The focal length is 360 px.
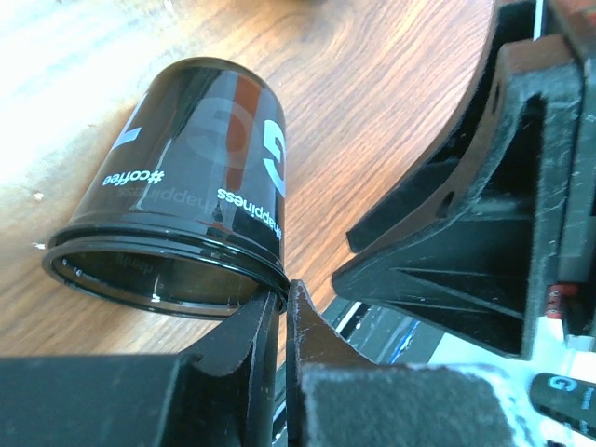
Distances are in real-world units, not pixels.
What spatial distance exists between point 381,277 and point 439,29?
0.328 metres

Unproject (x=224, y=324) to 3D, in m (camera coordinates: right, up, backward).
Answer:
(-0.021, -0.026, -0.095)

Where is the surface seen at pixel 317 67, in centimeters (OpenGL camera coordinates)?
(0.9, 11.5, -26.0)

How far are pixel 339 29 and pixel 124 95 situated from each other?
6.77 inches

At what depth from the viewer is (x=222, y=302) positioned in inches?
6.17

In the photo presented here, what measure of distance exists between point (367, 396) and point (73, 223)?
4.14 inches

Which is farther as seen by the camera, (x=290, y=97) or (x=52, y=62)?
(x=290, y=97)

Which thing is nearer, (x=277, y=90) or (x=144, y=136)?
(x=144, y=136)

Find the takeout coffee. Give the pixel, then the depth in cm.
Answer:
(200, 177), 11.5 cm

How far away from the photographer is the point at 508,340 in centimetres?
12.8

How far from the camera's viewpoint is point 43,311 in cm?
16.2

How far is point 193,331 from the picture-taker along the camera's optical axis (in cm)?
21.0

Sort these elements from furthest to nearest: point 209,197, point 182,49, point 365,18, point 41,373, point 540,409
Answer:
point 540,409 → point 365,18 → point 182,49 → point 209,197 → point 41,373

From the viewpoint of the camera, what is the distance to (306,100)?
25.6 cm

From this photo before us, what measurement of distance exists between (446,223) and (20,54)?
183mm

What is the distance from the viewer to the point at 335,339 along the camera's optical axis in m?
0.087

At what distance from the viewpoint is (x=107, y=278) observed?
0.138 m

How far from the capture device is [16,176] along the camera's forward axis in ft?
0.503
